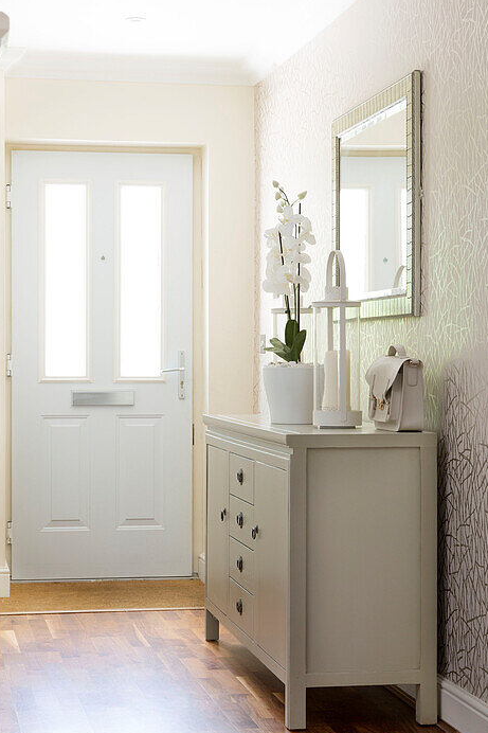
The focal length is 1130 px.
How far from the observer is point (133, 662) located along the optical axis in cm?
407

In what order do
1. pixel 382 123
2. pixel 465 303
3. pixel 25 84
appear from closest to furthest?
1. pixel 465 303
2. pixel 382 123
3. pixel 25 84

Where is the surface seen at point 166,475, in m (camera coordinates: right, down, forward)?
(-0.40, 0.56, 5.83)

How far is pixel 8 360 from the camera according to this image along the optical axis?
5.65 metres

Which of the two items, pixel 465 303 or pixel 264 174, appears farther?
pixel 264 174

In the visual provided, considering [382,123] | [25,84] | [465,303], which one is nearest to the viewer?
[465,303]

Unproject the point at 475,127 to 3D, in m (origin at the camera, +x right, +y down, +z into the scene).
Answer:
(0.66, -0.68, 3.26)

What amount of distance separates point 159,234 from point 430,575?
2.95 m

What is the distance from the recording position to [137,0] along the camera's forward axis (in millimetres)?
4636

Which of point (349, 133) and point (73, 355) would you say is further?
point (73, 355)

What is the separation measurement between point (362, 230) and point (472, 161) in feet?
3.01

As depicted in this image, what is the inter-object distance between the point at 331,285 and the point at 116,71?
200 centimetres

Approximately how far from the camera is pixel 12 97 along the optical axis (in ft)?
18.1

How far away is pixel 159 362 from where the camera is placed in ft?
19.1

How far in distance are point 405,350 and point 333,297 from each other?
0.29 metres

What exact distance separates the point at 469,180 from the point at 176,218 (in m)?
2.75

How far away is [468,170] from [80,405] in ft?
9.59

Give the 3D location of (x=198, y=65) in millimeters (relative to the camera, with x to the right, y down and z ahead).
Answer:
(-228, -1504, 5654)

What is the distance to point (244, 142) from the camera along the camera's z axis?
5789 mm

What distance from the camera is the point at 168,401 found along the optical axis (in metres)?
5.83

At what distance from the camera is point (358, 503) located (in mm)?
3375

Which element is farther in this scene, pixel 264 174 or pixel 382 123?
pixel 264 174

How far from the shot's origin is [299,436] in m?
3.31
